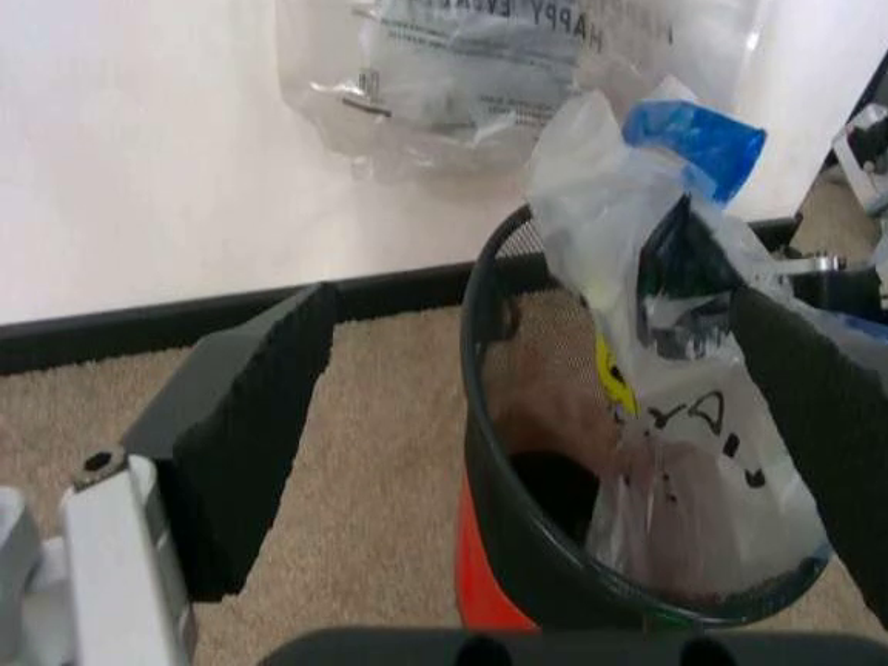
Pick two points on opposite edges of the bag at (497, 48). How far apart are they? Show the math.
True size ~ 34.3 cm
Edges: (279, 48), (753, 48)
Size in pixels = 753 - 279 = 474 px
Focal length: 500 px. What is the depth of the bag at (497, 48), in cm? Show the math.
Depth = focal length * true size / size in pixels = 500 * 34.3 / 474 = 36.2 cm
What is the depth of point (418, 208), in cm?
54.7
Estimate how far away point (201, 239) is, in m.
0.490
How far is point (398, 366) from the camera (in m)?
0.589
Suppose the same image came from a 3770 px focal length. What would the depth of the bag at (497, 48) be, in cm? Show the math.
Depth = focal length * true size / size in pixels = 3770 * 34.3 / 474 = 272.8 cm
